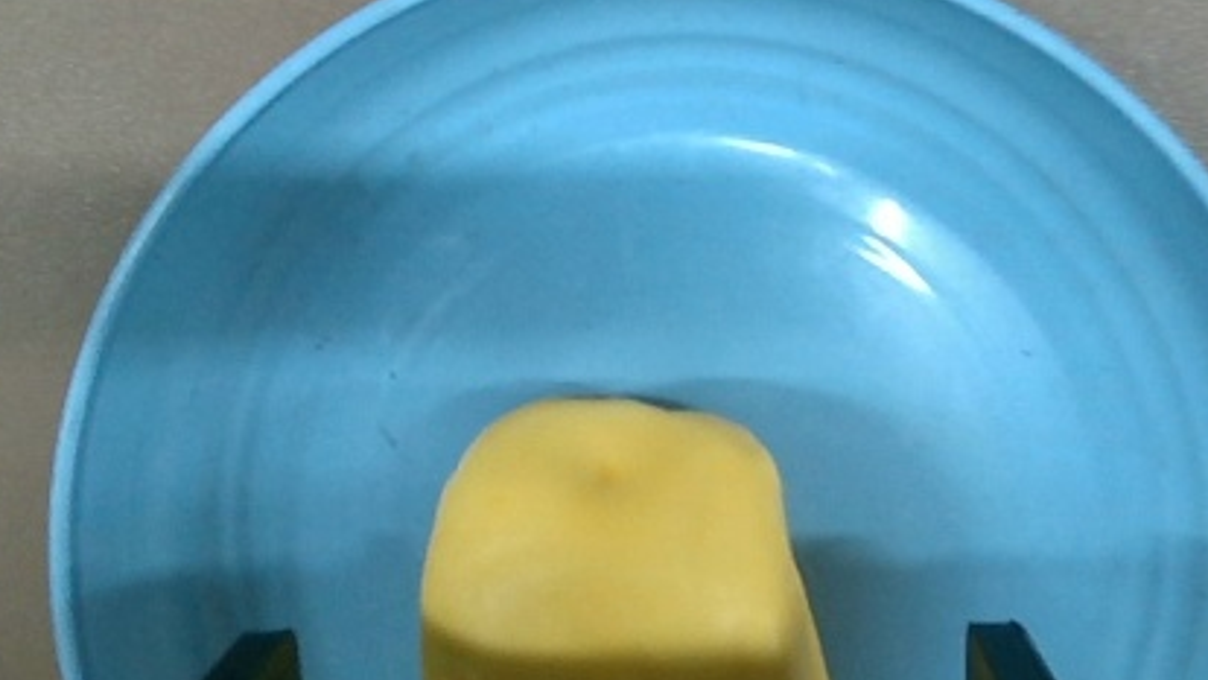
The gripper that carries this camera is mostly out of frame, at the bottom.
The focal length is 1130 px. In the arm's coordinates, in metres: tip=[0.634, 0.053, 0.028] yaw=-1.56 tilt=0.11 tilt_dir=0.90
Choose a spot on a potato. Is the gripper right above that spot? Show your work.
Potato: at (634, 675)
Where the gripper would land: (635, 652)
Gap right in the picture ≈ 0.002 m
Gap up in the picture ≈ 0.005 m (as if seen from straight overhead; perspective puts the point's pixel below the landing spot)
Picture right, in the arm's axes = (cos(yaw), sin(yaw)) = (cos(-1.56), sin(-1.56)) = (0.011, -1.000)
Picture up, in the arm's axes = (-sin(yaw), cos(yaw)) = (1.000, 0.011)
Move = gap right × picture right + gap up × picture up = 0.002 × (0.011, -1.000) + 0.005 × (1.000, 0.011) = (0.005, -0.002) m
New position = tip + move = (0.634, 0.053) + (0.005, -0.002) = (0.639, 0.051) m
Length of the move = √(0.005² + (-0.002)²) = 0.005 m
Lined up (within 0.02 m)? 0.005 < 0.02, so yes
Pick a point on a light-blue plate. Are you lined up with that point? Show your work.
Light-blue plate: at (996, 240)
Where the gripper would land: (635, 652)
Gap right in the picture ≈ 0.056 m
Gap up in the picture ≈ 0.058 m
Picture right, in the arm's axes = (cos(yaw), sin(yaw)) = (cos(-1.56), sin(-1.56)) = (0.011, -1.000)
Picture up, in the arm's axes = (-sin(yaw), cos(yaw)) = (1.000, 0.011)
Move = gap right × picture right + gap up × picture up = 0.056 × (0.011, -1.000) + 0.058 × (1.000, 0.011) = (0.059, -0.055) m
New position = tip + move = (0.634, 0.053) + (0.059, -0.055) = (0.693, -0.002) m
Length of the move = √(0.059² + (-0.055)²) = 0.081 m
Lined up (within 0.02 m)? 0.081 ≥ 0.02, so no
